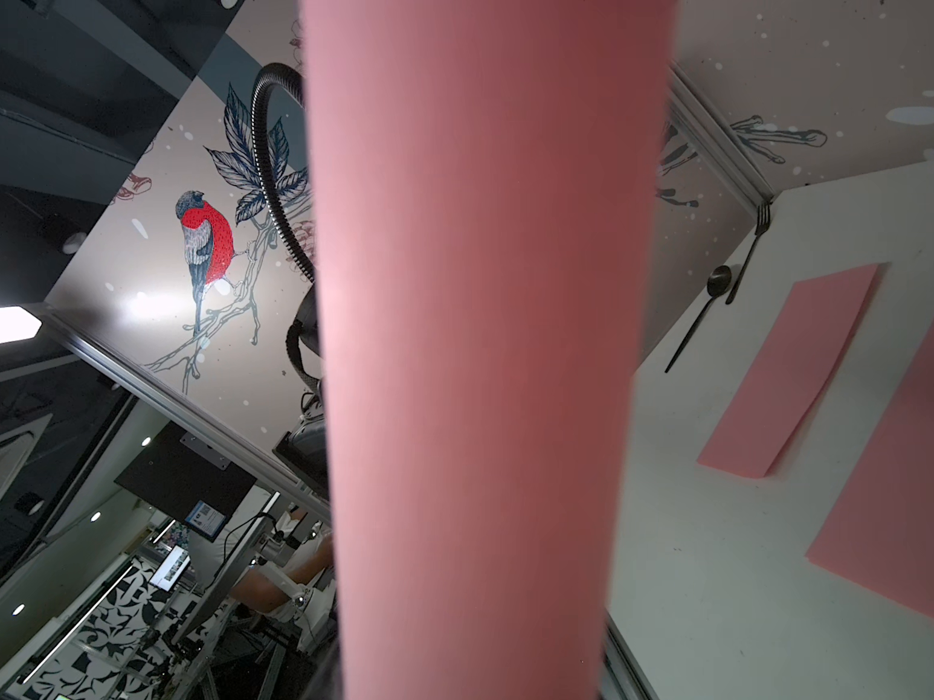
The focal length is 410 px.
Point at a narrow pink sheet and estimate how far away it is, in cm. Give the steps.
Pixel: (799, 356)
Endpoints: (732, 474), (845, 271)
Size in the image = √((845 − 732)² + (474 − 271)²) = 232 px
Real size ≈ 30.5 cm
Distance from the camera = focal length × real size / size in the image = 410 × 30.5 / 232 = 53.9 cm
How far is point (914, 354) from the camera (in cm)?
42.2
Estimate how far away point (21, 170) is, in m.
2.196
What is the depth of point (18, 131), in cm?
206.3
